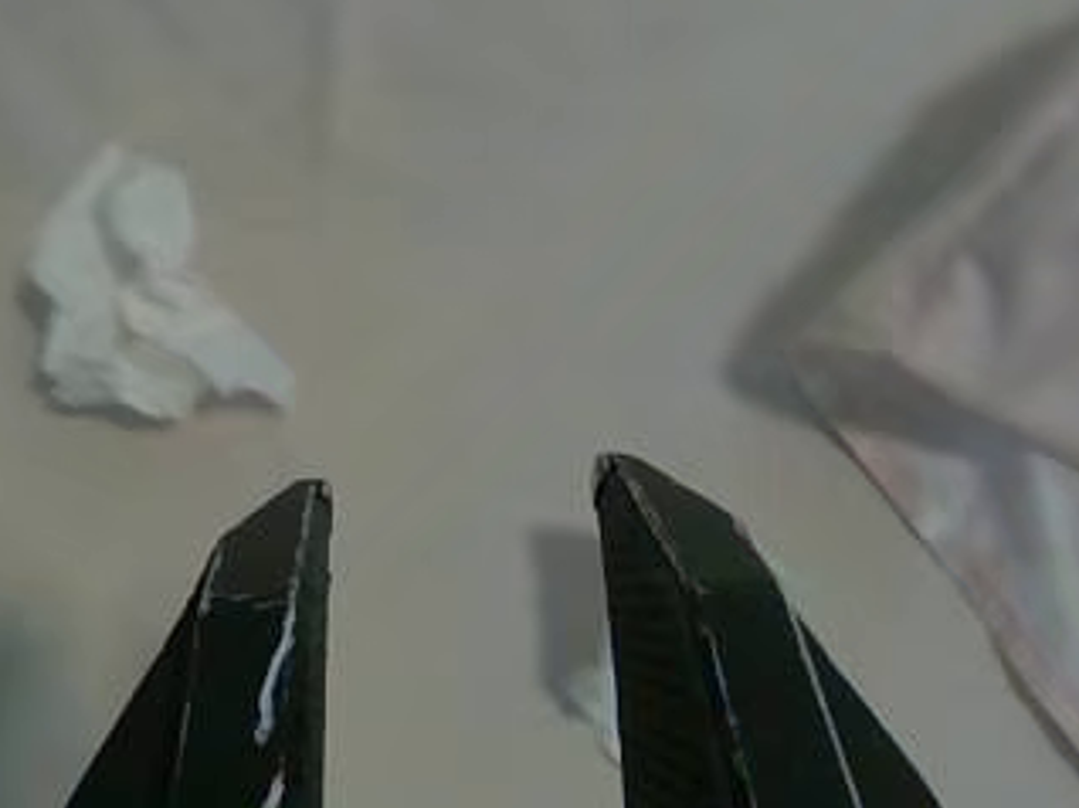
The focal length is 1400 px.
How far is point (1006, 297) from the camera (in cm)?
27.4
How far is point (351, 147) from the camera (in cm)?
36.7
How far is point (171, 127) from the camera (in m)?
0.375
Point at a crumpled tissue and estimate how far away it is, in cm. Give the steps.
Location: (137, 290)
Edge pixels: (34, 368), (198, 277)
Apparent size = sqrt((198 - 34)^2 + (368 - 277)^2) = 188 px
Physical size ≈ 4.4 cm
Distance from the camera = focal length * physical size / apparent size = 1400 * 4.4 / 188 = 32.8 cm
